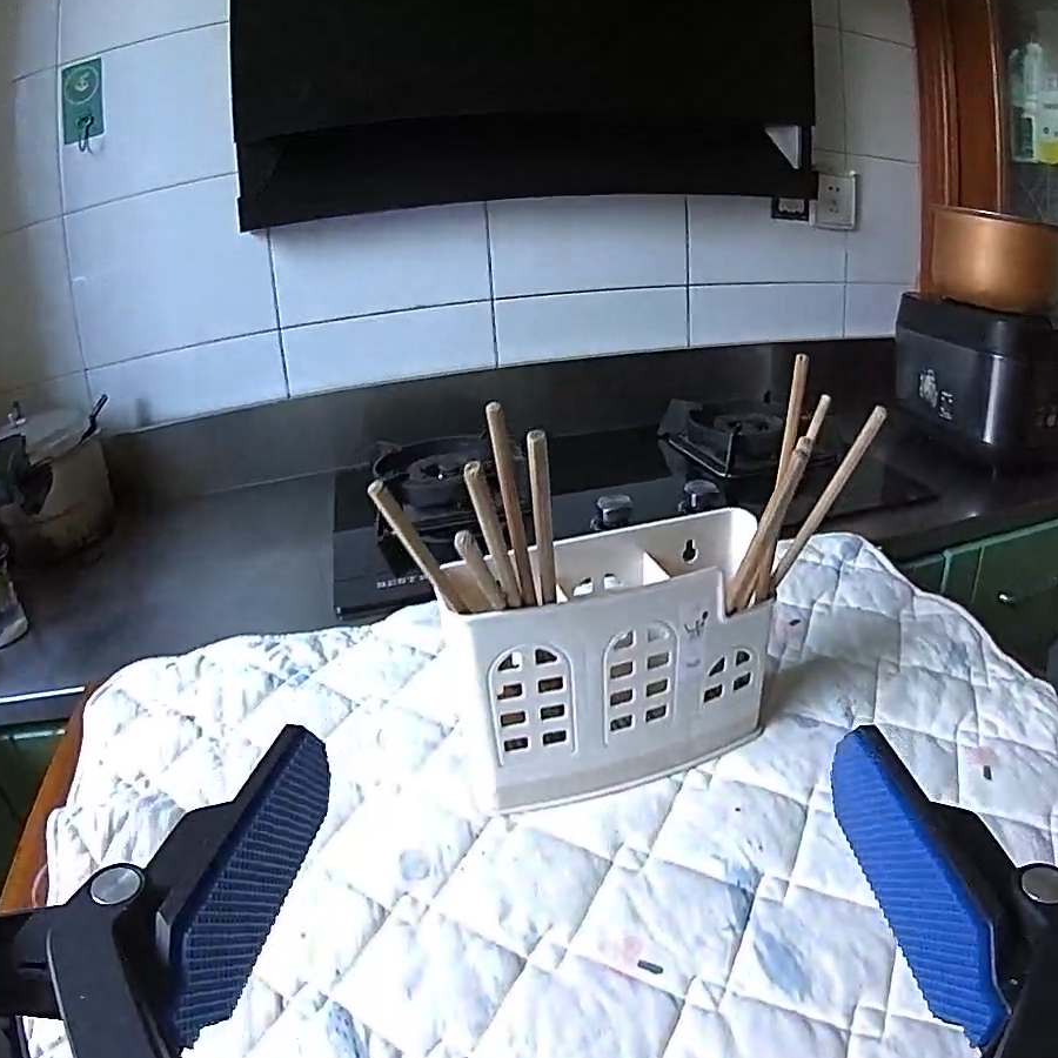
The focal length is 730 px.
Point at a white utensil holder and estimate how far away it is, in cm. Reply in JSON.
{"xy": [627, 682], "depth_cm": 39.7}
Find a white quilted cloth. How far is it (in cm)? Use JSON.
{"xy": [614, 1049], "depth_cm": 26.9}
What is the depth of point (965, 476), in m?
0.935
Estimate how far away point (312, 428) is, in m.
1.042
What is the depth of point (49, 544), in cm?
78.9
